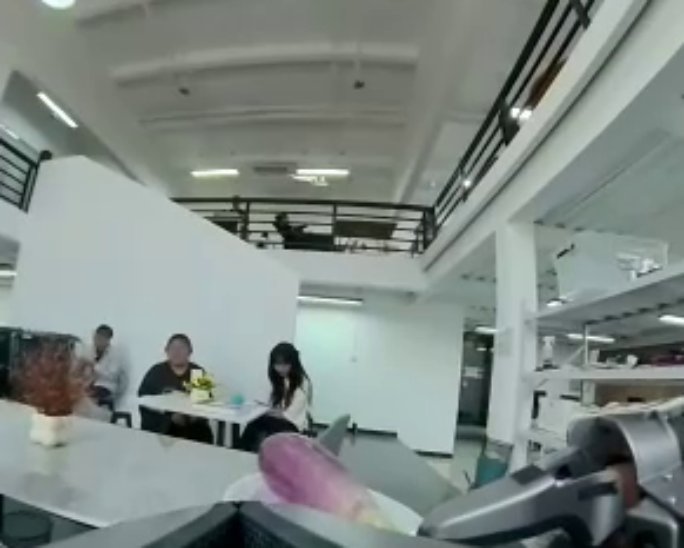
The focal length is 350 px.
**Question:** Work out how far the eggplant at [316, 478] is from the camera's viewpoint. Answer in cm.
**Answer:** The camera is 22.5 centimetres from the eggplant at [316, 478].

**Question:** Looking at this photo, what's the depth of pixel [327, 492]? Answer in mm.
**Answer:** It's roughly 215 millimetres from the lens.

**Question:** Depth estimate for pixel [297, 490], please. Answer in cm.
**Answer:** Around 22.1 centimetres.

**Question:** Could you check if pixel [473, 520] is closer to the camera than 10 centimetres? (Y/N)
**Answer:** N

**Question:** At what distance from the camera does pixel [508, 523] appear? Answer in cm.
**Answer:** Its depth is about 15.3 centimetres.

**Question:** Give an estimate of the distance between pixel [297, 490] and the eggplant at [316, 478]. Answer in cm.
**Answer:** Estimated: 1.6 centimetres.

